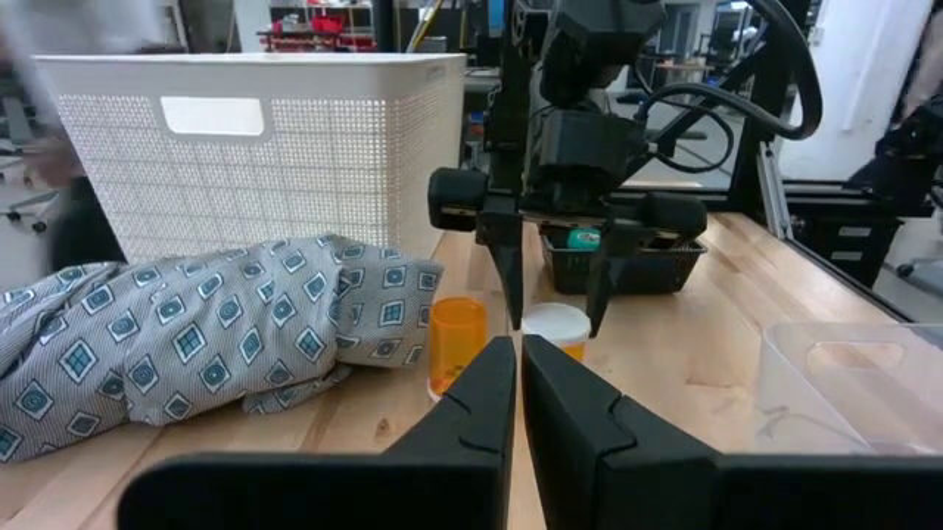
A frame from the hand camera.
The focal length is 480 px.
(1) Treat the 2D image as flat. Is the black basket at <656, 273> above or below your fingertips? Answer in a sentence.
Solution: The black basket at <656, 273> appears above the fingertips in the 2D image.
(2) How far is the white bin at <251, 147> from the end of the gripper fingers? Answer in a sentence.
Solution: I'd put it at 33.8 centimetres.
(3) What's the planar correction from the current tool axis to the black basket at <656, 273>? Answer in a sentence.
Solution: Move the gripper 17.4 centimetres to the right and 11.4 centimetres down.
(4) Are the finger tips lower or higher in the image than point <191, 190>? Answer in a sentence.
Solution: In the image, the finger tips appear lower than point <191, 190>.
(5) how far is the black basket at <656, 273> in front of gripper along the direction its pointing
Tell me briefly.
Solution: Around 36.3 centimetres forward.
